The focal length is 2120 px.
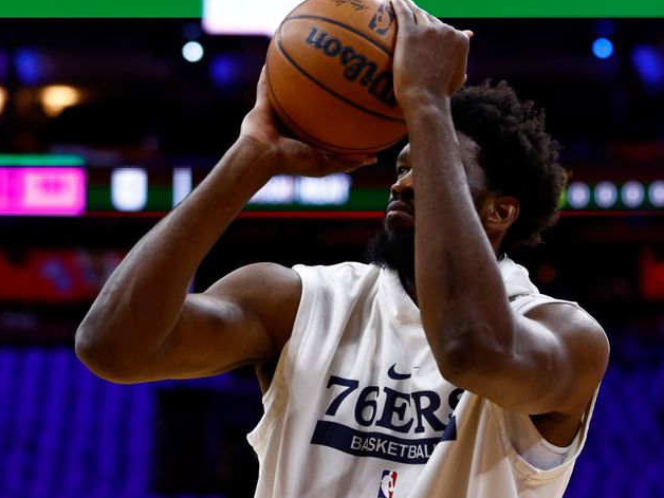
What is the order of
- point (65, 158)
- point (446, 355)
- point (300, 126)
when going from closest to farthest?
point (446, 355) < point (300, 126) < point (65, 158)

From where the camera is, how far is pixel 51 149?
17.0 m

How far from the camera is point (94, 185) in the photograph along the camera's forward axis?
14.3 m

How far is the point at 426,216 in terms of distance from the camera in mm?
3700

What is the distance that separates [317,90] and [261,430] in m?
0.69

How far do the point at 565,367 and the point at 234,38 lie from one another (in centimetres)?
1318

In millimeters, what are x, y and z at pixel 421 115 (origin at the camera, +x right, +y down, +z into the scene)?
(161, -240, 3817)

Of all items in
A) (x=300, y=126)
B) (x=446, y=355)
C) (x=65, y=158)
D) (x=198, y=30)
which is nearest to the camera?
(x=446, y=355)

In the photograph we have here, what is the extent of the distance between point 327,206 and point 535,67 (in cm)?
599

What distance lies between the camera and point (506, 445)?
13.1 ft

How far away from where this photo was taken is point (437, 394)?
4.13 meters

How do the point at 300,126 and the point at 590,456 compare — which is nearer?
the point at 300,126

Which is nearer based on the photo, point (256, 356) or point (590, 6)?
point (256, 356)

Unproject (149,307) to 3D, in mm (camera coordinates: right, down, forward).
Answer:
(-325, 104, 3781)

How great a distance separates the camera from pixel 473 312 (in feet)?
11.7

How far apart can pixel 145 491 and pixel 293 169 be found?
10483mm

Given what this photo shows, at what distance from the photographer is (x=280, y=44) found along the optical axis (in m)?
4.27

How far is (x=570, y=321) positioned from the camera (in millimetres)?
4074

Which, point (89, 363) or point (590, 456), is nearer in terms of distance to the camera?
point (89, 363)

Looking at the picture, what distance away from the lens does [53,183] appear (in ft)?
47.1

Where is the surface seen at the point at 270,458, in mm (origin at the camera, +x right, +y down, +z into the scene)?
(-122, 412, 4176)

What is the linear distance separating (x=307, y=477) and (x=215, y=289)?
0.51 meters

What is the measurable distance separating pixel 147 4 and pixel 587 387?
12210mm
